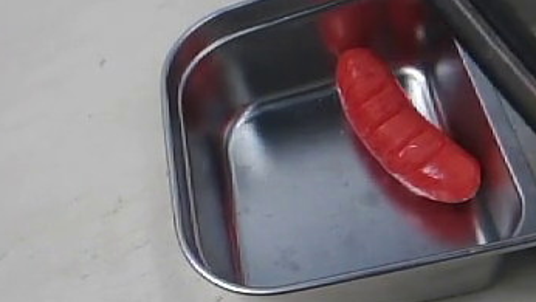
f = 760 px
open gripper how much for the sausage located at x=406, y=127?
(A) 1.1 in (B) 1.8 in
A

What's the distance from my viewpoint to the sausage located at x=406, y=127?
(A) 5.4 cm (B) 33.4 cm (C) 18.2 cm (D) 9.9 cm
B

